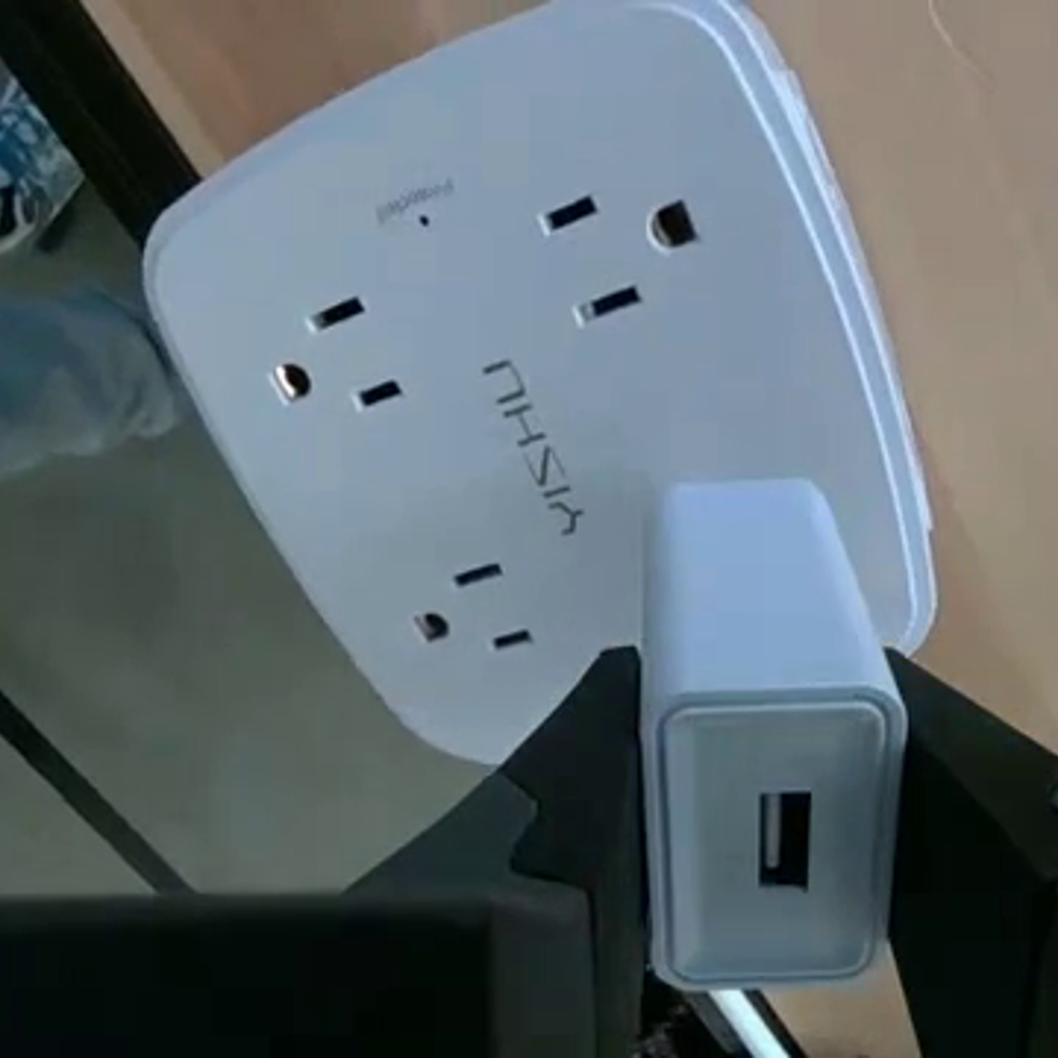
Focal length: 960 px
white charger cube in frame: 1
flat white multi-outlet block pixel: column 524, row 412
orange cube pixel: No orange cube in this image
